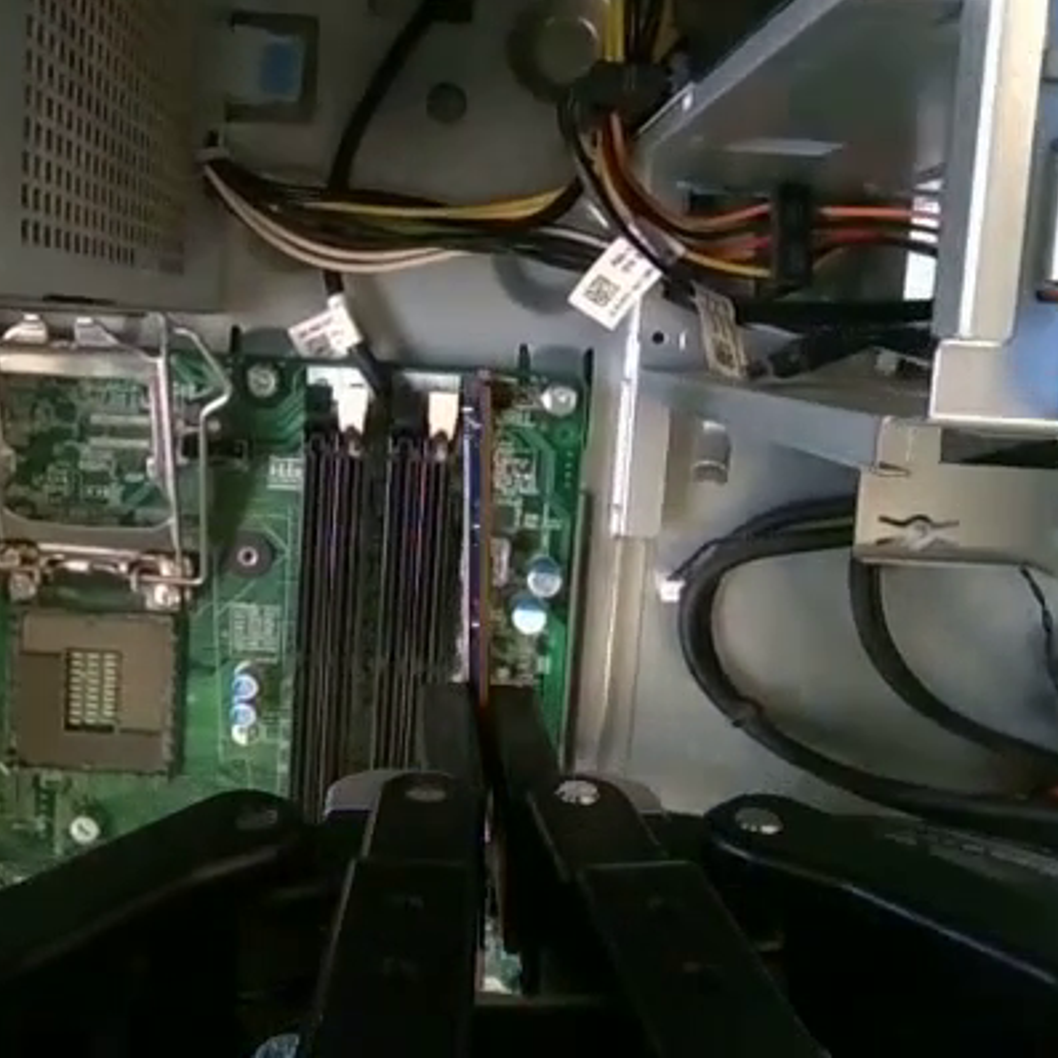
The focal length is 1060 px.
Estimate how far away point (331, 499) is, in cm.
25.5
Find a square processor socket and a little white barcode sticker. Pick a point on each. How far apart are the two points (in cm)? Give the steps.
Square processor socket: pixel (94, 672), depth ≈ 26.4 cm
Little white barcode sticker: pixel (622, 273), depth ≈ 22.9 cm
Difference in the image plane ≈ 15.7 cm
Depth difference = 26.4 - 22.9 = 3.5 cm
Total distance = sqrt(difference in the image plane^2 + depth difference^2) = sqrt(15.7^2 + 3.5^2) = 16.1 cm
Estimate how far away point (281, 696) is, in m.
0.266
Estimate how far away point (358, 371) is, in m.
0.254
